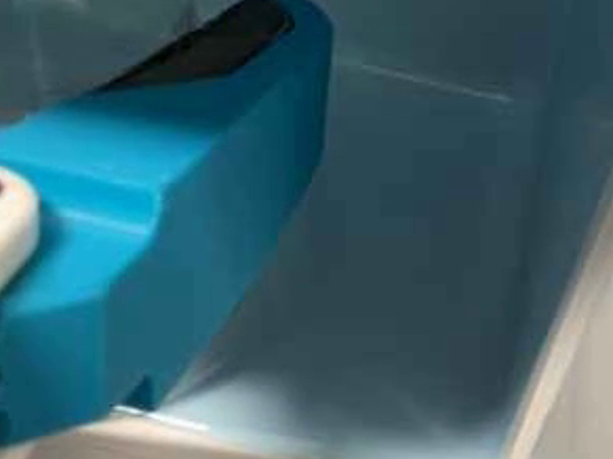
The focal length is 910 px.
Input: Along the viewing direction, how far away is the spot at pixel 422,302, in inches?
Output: 8.2 inches
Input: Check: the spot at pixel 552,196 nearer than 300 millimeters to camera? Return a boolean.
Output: True
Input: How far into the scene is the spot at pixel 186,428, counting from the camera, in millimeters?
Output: 189 millimeters
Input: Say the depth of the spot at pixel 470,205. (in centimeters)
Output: 22.8 centimeters
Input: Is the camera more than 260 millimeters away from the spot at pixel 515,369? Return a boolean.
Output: False
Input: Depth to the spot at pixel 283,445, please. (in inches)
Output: 7.4 inches
